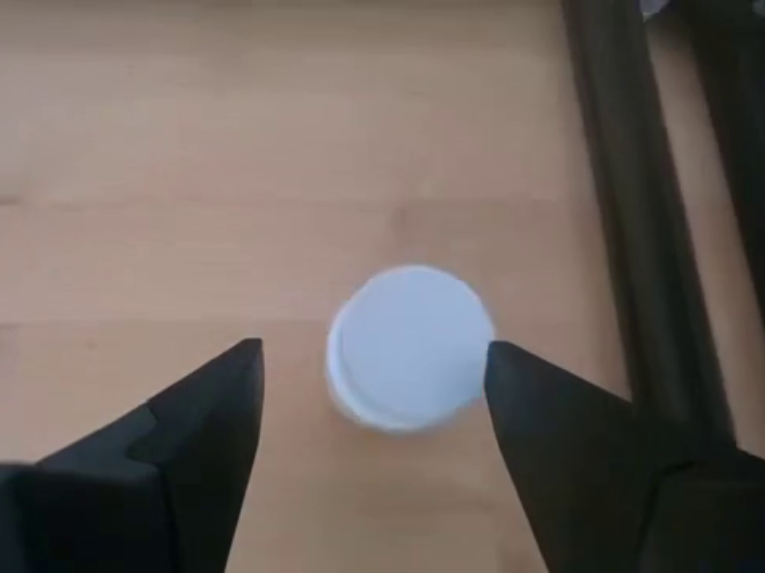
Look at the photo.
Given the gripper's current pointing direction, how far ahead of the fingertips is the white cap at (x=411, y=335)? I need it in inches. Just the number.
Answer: 0.5
